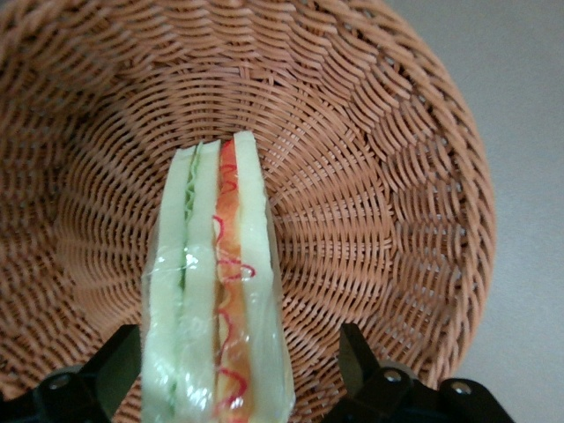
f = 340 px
In this picture, how far from the camera is pixel <339, 85>?
It's 18.4 centimetres away.
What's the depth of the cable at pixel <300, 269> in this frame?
I'd need a view that shows the cable, and this one doesn't.
Camera-to-pixel <475, 278> range?
Roughly 17.3 centimetres from the viewpoint.
